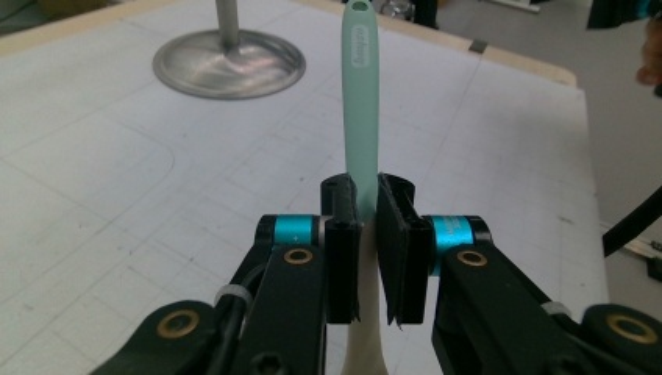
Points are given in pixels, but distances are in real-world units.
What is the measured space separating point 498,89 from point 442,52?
9.3 cm

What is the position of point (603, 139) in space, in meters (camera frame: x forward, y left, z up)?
(1.514, -1.226, 0.215)

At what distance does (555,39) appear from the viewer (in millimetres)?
2345

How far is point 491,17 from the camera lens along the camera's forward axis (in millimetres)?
2512

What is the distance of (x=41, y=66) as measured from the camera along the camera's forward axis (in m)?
0.303

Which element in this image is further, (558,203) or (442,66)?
(442,66)

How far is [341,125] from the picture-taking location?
0.287 meters

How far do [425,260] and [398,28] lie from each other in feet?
1.575

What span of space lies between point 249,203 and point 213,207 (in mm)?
22

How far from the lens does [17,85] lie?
280mm

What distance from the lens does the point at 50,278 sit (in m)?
0.171

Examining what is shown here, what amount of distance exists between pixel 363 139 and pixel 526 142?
0.259 meters

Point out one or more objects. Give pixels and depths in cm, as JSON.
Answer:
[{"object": "spatula", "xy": [363, 117], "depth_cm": 10.3}]

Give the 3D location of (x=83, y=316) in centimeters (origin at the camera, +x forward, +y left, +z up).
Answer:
(16.0, 11.8, -6.1)

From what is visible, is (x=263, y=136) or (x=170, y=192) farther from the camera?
(x=263, y=136)

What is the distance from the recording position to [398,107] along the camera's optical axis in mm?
318

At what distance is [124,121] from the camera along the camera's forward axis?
0.263m

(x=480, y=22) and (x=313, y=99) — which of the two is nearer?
(x=313, y=99)
